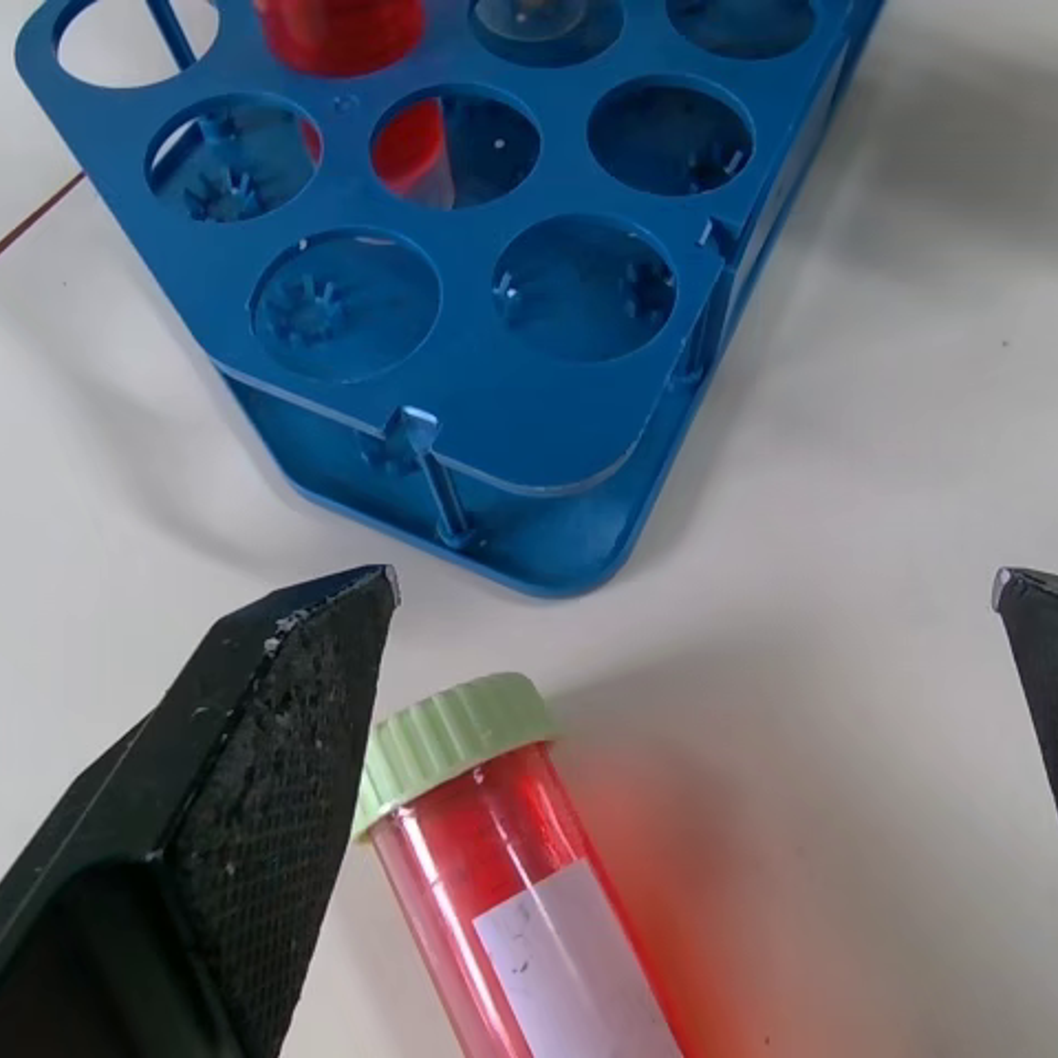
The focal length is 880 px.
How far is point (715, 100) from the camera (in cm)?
15.8
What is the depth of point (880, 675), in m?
0.163
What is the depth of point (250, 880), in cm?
6.5
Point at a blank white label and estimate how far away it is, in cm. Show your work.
Position in the image: (578, 992)
Endpoints: (515, 1013), (634, 957)
Apparent span = √((634 − 515)² + (1013 − 957)²) = 132 px
Actual span ≈ 1.9 cm
Distance from the camera = focal length × actual span / apparent span = 880 × 1.9 / 132 = 12.7 cm
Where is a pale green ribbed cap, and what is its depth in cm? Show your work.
Position in the image: (486, 717)
Endpoints: (417, 703), (453, 776)
Apparent span = √((453 − 417)² + (776 − 703)²) = 81 px
Actual span ≈ 1.3 cm
Distance from the camera = focal length × actual span / apparent span = 880 × 1.3 / 81 = 14.1 cm
